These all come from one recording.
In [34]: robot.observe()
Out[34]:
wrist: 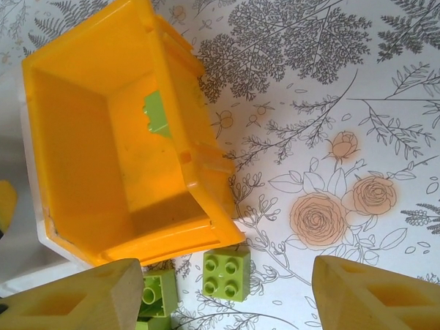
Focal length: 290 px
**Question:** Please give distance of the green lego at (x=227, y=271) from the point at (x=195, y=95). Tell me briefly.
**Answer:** Estimated: 13 cm.

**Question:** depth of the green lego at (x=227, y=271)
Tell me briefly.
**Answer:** I'd say 21 cm.

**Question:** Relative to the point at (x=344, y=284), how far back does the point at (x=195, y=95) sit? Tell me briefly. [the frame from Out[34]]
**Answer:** It's 15 cm farther away.

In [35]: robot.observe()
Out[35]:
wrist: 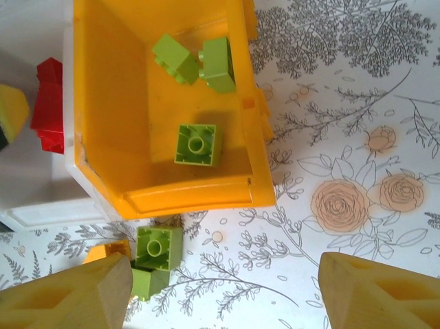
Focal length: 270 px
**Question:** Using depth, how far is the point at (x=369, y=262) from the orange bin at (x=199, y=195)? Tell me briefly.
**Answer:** About 12 cm.

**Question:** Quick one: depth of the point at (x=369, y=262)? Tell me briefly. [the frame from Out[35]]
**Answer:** 8 cm or so.

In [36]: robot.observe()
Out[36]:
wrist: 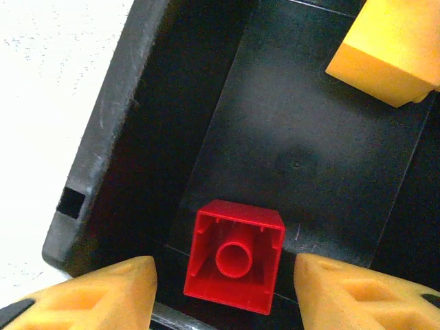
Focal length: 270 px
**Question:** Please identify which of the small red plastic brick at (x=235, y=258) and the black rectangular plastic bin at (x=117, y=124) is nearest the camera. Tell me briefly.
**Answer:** The black rectangular plastic bin is closest.

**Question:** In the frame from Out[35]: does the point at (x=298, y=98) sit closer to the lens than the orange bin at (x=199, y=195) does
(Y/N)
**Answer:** N

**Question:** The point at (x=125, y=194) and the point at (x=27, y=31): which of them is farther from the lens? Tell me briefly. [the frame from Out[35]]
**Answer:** The point at (x=27, y=31) is the more distant one.

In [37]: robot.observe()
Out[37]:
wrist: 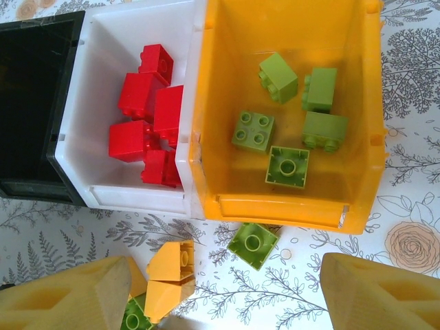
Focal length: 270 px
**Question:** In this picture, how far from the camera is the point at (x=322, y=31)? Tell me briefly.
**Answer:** 22 cm or so.

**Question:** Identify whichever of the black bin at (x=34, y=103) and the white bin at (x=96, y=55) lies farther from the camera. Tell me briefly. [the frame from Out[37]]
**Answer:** The black bin sits farther back.

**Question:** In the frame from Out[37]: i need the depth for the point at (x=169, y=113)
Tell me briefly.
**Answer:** 22 cm from the camera.

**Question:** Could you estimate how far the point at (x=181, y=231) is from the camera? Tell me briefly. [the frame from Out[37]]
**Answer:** The point at (x=181, y=231) sits about 26 cm away.

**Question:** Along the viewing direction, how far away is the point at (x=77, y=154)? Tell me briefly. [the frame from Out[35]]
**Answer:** The depth is 17 cm.

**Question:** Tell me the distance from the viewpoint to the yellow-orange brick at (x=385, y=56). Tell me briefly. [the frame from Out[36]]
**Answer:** Depth: 10 cm.

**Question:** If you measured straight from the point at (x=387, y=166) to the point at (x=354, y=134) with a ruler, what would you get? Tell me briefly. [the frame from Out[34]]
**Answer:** Roughly 3 cm.

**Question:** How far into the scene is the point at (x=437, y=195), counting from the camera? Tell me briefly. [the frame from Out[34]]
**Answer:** Roughly 18 cm.

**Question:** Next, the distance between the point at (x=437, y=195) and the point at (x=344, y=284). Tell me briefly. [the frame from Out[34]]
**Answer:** About 15 cm.

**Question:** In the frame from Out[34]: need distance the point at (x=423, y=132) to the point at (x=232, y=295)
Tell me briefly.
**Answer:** Around 17 cm, point to point.

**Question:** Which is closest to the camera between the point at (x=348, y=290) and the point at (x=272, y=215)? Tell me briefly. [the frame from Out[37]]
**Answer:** The point at (x=348, y=290), I think.

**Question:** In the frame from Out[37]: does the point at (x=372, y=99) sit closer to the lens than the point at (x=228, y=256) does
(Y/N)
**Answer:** Y

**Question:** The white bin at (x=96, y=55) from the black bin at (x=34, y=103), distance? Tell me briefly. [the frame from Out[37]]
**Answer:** It comes to 13 cm.

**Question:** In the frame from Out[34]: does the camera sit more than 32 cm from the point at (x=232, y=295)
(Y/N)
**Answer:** N

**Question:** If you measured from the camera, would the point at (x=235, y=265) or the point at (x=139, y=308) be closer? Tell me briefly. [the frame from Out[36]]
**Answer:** The nearer one is the point at (x=139, y=308).

